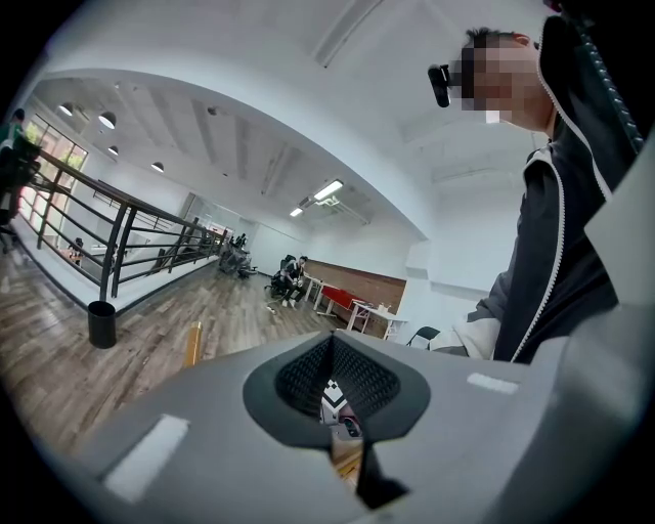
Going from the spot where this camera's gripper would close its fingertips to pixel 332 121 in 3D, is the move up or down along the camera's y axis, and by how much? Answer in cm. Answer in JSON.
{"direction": "up", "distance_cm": 152.2}

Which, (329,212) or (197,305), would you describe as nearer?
(197,305)

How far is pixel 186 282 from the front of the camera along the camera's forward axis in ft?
6.847

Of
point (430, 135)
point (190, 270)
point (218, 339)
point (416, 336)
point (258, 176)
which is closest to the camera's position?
point (218, 339)

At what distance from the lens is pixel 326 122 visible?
131.4 centimetres

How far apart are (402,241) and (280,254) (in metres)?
4.419

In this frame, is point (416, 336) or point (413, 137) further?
point (416, 336)

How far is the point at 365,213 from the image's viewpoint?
433.4cm

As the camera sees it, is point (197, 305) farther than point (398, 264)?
No

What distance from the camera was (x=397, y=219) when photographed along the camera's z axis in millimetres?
2123

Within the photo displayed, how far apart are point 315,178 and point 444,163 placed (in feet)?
10.196

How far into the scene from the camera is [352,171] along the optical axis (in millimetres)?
1495

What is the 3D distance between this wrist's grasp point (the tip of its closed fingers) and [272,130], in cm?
177.6

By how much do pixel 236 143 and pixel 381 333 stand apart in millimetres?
5745

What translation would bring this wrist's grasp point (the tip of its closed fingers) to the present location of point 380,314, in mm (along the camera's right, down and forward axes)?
(765, 832, 2098)

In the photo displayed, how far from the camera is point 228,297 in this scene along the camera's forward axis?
8.104 feet

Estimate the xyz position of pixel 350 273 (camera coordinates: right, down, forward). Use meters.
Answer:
(0.577, 0.466, 4.199)

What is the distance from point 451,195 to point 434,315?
2.126 metres

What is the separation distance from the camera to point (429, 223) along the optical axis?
2.266 metres

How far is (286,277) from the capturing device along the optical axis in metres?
3.830

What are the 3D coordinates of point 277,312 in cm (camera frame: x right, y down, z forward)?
(-101.1, 109.2, 282.5)

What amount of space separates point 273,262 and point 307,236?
1.709m

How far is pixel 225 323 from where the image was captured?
5.323 feet

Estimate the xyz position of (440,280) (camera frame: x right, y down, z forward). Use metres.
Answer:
(1.725, 0.375, 2.079)

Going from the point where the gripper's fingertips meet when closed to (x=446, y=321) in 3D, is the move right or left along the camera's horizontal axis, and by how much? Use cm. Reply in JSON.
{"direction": "right", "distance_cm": 170.7}

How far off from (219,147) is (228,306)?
4.858 meters

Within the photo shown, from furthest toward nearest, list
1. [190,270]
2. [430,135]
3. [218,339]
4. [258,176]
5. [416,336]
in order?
[258,176], [190,270], [416,336], [430,135], [218,339]
